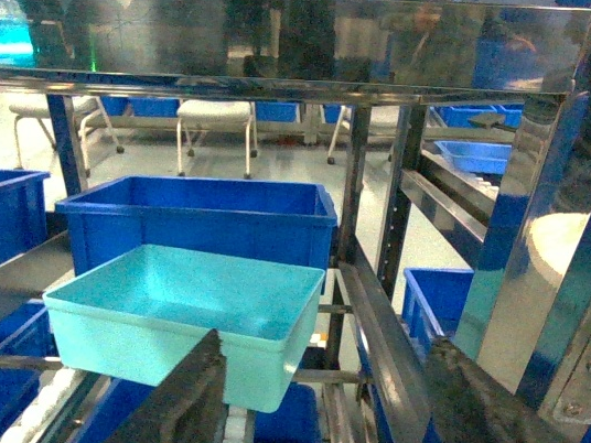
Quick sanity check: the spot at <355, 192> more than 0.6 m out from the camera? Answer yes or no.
Yes
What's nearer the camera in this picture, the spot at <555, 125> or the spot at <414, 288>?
The spot at <555, 125>
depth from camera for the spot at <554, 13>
0.207 m
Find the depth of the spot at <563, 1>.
0.226 m
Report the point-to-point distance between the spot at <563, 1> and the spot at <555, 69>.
0.039 m
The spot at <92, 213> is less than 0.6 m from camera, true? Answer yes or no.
No
